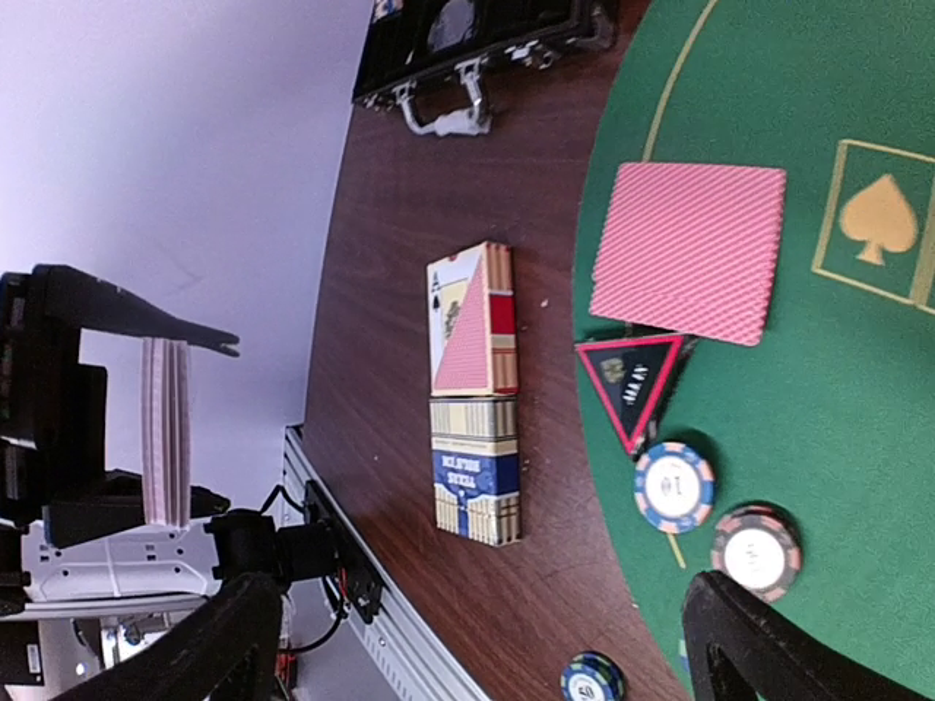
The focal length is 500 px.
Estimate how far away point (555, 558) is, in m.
0.268
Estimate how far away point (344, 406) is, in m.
0.508
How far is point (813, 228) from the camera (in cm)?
15.9
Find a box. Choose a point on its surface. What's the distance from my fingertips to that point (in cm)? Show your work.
Where the fingertips would meet: pixel (482, 612), depth ≈ 9.2 cm
Box: pixel (472, 310), depth ≈ 30.1 cm
Forward = object depth - fingertip depth = 30.1 - 9.2 = 20.9 cm
Right of the fingertips ≈ -0.3 cm
Down from the fingertips ≈ -7.7 cm
Distance = sqrt(forward^2 + right^2 + down^2) = sqrt(20.9^2 + (-0.3)^2 + (-7.7)^2) = 22.3 cm
